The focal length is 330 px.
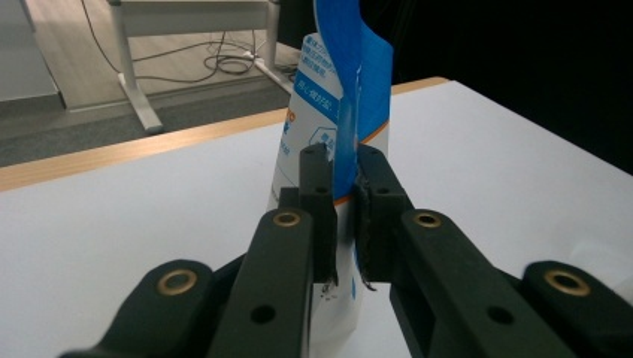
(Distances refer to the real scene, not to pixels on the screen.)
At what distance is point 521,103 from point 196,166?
4.154 feet

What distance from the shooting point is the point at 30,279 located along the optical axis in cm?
18.9

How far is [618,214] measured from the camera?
35.5cm

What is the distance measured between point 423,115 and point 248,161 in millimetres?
263

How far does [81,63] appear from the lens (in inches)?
63.60

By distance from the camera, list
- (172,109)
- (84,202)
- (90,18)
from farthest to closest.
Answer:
(90,18), (172,109), (84,202)

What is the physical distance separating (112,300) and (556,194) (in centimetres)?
42.8

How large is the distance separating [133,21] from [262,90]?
2.223 ft

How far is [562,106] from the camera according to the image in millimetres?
1063

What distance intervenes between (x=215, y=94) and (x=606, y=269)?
1.661 m

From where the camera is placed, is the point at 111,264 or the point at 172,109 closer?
the point at 111,264

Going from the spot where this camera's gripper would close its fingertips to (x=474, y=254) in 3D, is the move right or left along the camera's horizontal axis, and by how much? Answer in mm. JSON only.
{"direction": "right", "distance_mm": 27}

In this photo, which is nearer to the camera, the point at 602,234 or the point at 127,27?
the point at 602,234

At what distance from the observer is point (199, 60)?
1907mm

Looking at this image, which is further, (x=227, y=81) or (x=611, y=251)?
(x=227, y=81)

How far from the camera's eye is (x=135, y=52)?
182.1 cm

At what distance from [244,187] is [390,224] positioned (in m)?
0.212

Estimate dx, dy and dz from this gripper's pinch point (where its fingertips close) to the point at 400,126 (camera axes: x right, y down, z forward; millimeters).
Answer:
(103, -63, 304)

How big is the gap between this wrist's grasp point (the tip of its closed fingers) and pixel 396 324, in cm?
15.2

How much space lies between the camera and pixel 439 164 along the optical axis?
0.362 metres

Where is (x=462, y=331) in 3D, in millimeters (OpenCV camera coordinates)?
(22, 23, 50)

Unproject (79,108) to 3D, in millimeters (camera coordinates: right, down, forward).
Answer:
(-999, -302, 1358)

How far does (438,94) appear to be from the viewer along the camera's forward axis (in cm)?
50.9

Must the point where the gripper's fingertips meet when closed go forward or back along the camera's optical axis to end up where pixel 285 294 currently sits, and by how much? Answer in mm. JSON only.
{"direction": "back", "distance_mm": 54}

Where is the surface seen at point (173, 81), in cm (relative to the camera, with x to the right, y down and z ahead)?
(-74.3, -51.4, 168.4)

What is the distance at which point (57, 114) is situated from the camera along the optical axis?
4.282 ft

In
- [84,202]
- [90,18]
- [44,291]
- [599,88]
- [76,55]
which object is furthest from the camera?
[90,18]
